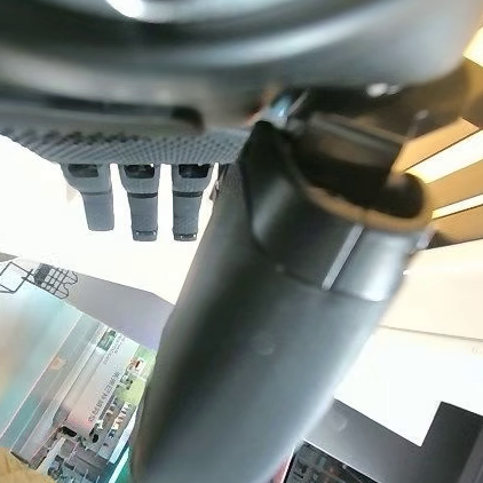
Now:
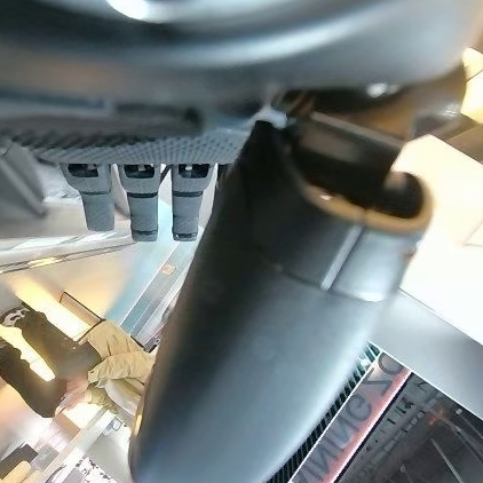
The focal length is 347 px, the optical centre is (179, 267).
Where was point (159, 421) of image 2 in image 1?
on the gripper
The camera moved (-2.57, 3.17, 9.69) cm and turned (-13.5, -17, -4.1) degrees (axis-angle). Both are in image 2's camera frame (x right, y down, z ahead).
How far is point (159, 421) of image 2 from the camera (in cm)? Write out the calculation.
Same point in image 1: it moves with the camera, so can't triangulate
Depth ≈ 7.9 cm
